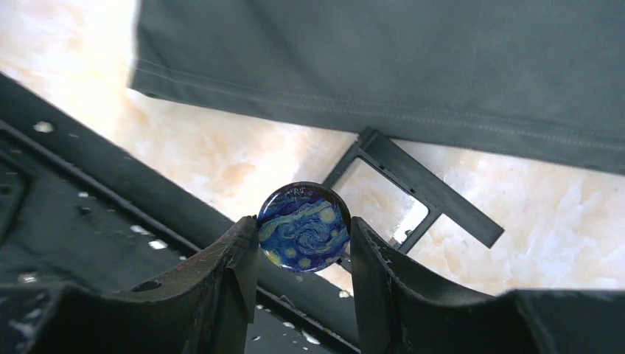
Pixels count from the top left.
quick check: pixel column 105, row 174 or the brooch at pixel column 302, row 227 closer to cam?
The brooch at pixel column 302, row 227 is the nearer one.

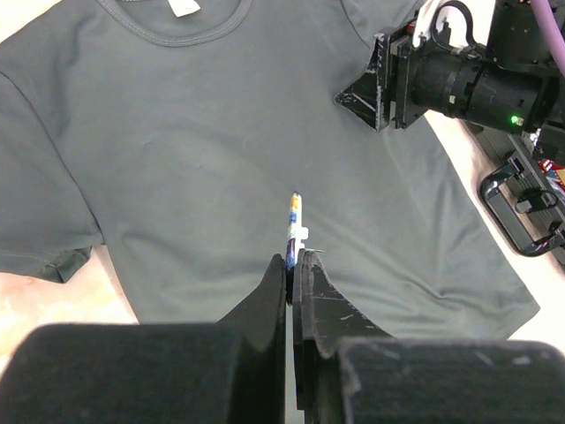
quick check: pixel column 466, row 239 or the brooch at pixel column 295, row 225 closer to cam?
The brooch at pixel column 295, row 225 is the nearer one.

